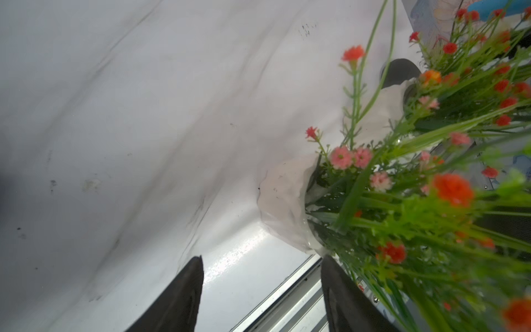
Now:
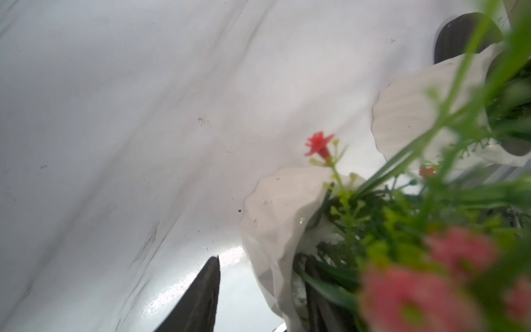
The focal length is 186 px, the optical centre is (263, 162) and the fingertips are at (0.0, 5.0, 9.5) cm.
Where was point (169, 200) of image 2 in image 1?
[212, 179]
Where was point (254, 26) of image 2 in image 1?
[264, 63]
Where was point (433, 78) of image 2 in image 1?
[379, 98]
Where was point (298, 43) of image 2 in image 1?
[293, 74]
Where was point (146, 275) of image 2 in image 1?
[197, 234]
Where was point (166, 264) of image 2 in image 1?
[210, 226]
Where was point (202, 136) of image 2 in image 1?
[233, 135]
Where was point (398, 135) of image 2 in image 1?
[361, 134]
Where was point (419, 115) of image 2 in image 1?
[371, 121]
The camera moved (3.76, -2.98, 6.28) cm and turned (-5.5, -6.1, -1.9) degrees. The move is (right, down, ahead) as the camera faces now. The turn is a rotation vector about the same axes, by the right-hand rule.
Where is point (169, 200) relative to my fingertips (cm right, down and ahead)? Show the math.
Match in image 1: (212, 179)
Lens distortion: small
Corrected for the turn = (212, 179) rotated by (5.5, 6.1, 1.9) degrees = (233, 160)
Disparity in x = 233 - 169 = 64 px
Pixels from centre = 233 - 263 = -30 px
Depth = (focal length × move right - pixels from centre × move ahead) / disparity = (186 × 3.76 - (-30) × 6.28) / 64 = (699.36 - (-188.4)) / 64 = 887.76 / 64 = 13.9 cm
Right of the camera = (x - centre x) × depth / focal length = (169 - 263) × 13.9 / 186 = -7.0 cm
Down from the camera = (y - centre y) × depth / focal length = (200 - 162) × 13.9 / 186 = 2.8 cm
From the fingertips = (right, down, depth) - fingertips = (-7.0, 2.8, 13.9) - (0.0, 5.0, 9.5) = (-7.0, -2.2, 4.4) cm
Between the fingers? no
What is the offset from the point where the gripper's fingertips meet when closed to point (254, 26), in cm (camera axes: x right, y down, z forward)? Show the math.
Match in image 1: (264, 63)
Lens distortion: small
Corrected for the turn = (264, 63) rotated by (5.5, 6.1, 1.9) degrees = (288, 38)
Disparity in x = 288 - 254 = 34 px
Pixels from centre = 288 - 263 = 25 px
Depth = (focal length × move right - pixels from centre × move ahead) / disparity = (186 × 3.76 - 25 × 6.28) / 34 = (699.36 - 157) / 34 = 542.36 / 34 = 16.0 cm
Right of the camera ≈ -0.8 cm
Down from the camera ≈ -10.9 cm
From the fingertips = (right, down, depth) - fingertips = (-0.8, -10.9, 16.0) - (0.0, 5.0, 9.5) = (-0.8, -15.9, 6.5) cm
Between the fingers? no
